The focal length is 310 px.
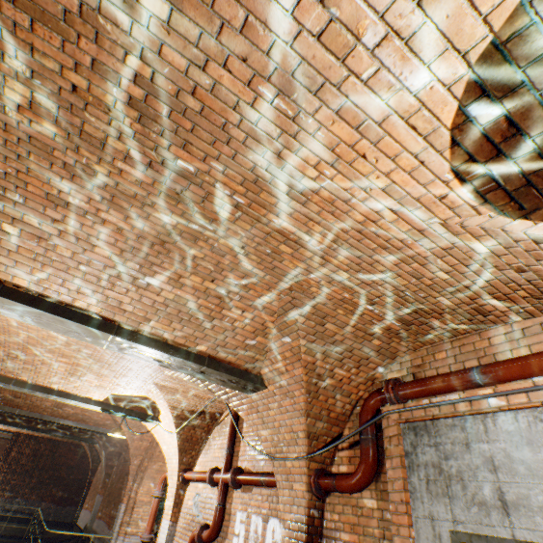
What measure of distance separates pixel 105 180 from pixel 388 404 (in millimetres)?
4105

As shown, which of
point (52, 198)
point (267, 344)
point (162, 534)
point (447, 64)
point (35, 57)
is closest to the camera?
point (447, 64)

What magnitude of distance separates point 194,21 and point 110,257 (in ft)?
7.29

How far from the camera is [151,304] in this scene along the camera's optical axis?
3.51 metres

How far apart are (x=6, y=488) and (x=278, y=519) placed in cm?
1940

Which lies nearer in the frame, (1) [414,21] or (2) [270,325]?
(1) [414,21]

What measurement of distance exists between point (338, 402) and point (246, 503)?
2.97 m

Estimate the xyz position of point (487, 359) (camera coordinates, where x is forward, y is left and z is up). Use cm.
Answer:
(336, -229, -94)

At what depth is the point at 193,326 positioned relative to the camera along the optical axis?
149 inches

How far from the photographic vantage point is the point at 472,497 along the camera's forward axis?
2848 millimetres

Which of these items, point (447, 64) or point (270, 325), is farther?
point (270, 325)

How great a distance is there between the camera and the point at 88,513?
15.0 m

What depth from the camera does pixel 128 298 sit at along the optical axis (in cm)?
344

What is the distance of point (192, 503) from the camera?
6.98m

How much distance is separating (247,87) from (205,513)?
7858 millimetres

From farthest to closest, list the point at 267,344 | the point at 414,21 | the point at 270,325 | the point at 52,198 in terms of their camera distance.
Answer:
the point at 267,344 > the point at 270,325 > the point at 52,198 > the point at 414,21

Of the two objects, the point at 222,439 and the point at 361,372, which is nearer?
the point at 361,372

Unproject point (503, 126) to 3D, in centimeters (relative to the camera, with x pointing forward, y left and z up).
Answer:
(167, -118, 73)

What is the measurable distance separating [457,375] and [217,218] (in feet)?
9.76

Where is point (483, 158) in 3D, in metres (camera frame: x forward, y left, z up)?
(1.84, -1.20, 0.64)

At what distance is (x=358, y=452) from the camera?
13.4 ft

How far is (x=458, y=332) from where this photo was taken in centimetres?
365

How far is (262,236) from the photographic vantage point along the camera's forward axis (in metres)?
2.75
